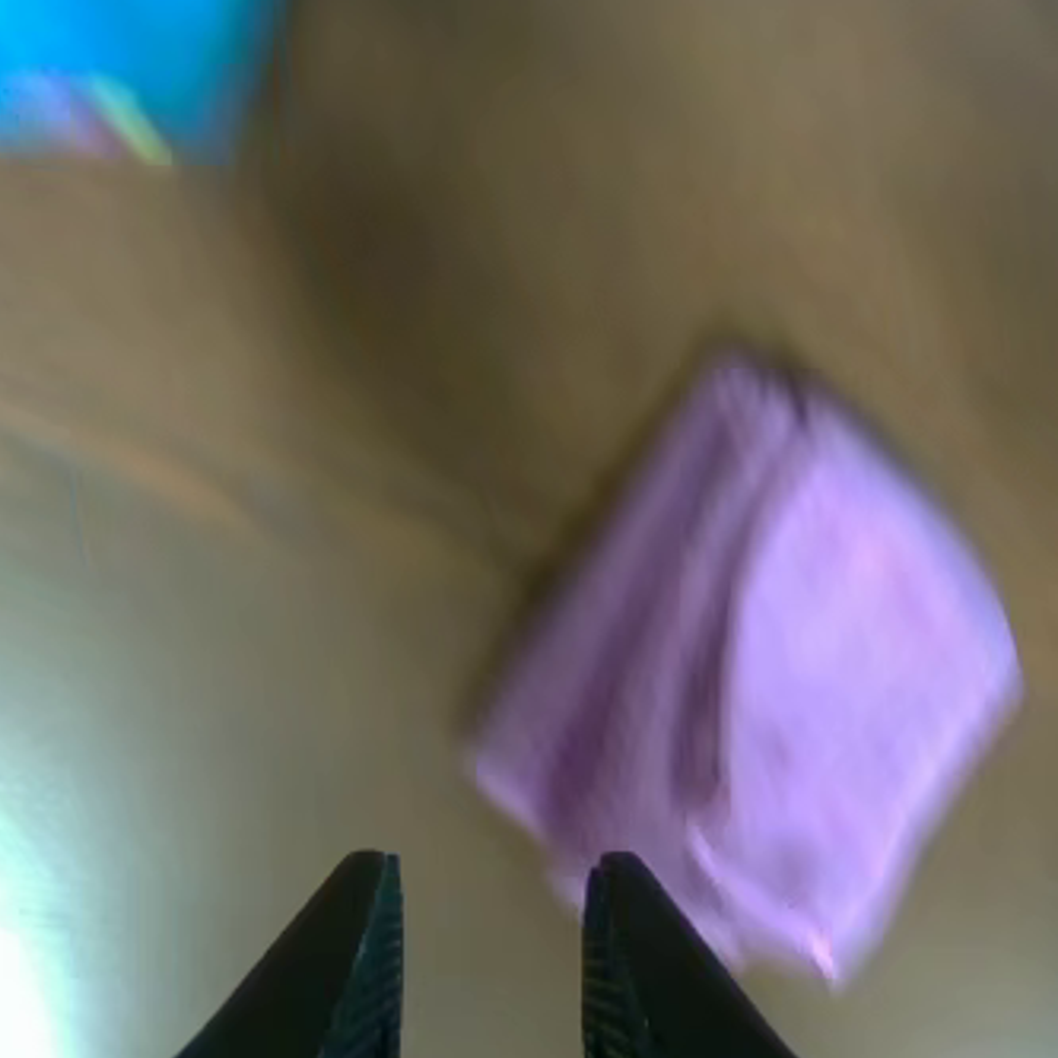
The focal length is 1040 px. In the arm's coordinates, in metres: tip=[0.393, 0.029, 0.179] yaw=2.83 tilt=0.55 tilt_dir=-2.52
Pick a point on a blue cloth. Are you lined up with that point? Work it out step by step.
Blue cloth: at (4, 39)
Spot straight below the gripper: (237, 645)
Error right in the picture ≈ -0.051 m
Error up in the picture ≈ 0.121 m
Picture right, in the arm's axes = (cos(yaw), sin(yaw)) = (cos(2.83), sin(2.83)) = (-0.952, 0.307)
Picture up, in the arm's axes = (-sin(yaw), cos(yaw)) = (-0.307, -0.952)
Move = error right × picture right + error up × picture up = -0.051 × (-0.952, 0.307) + 0.121 × (-0.307, -0.952) = (0.011, -0.131) m
Target = tip + move = (0.393, 0.029) + (0.011, -0.131) = (0.404, -0.102) m
Length of the move = √(0.011² + (-0.131)²) = 0.131 m
Lined up (within 0.02 m)? 0.131 ≥ 0.02, so no
